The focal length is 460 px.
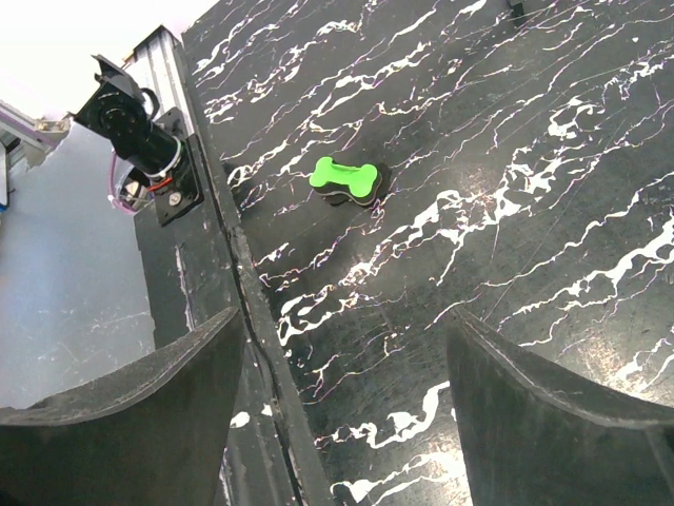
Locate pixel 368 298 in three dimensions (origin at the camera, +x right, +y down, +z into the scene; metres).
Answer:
(0.028, 0.042, 0.414)

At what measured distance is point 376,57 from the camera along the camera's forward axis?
1.736 feet

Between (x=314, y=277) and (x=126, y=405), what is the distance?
37.8 centimetres

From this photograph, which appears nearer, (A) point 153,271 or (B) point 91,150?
(A) point 153,271

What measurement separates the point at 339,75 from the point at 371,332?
319 millimetres

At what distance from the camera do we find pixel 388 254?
0.42 m

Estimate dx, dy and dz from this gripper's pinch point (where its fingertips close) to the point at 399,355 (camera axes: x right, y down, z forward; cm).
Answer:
(5.6, 6.7, 23.0)

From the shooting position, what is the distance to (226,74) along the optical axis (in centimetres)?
66.2

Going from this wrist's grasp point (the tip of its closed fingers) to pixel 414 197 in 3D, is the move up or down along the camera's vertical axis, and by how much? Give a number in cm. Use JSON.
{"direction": "up", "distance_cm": 7.1}

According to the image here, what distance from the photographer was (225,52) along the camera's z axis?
0.68m

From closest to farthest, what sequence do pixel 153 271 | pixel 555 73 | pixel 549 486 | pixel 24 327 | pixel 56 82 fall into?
pixel 549 486, pixel 555 73, pixel 56 82, pixel 153 271, pixel 24 327

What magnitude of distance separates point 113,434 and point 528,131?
414 mm

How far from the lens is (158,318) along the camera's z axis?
53.2 cm

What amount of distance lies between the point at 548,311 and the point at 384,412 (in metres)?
0.15

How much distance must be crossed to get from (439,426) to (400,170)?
0.24 m

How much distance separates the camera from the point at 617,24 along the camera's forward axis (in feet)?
1.31

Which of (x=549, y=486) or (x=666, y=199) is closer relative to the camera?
(x=549, y=486)

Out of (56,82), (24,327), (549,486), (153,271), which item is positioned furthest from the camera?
(24,327)

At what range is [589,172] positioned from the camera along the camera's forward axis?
1.189 ft

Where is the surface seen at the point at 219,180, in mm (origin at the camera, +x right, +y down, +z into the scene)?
(-147, -90, 578)

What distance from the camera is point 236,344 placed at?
13.8cm

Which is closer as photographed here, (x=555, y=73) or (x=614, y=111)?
(x=614, y=111)

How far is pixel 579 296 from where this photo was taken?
33.1 centimetres

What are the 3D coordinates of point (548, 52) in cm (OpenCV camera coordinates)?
(19.9, -18.9, 42.3)

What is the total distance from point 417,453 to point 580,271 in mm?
185

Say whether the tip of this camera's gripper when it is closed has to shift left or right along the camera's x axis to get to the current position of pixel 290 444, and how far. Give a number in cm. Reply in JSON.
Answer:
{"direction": "left", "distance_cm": 3.7}

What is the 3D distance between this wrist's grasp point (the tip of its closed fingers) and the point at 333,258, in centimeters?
30.0
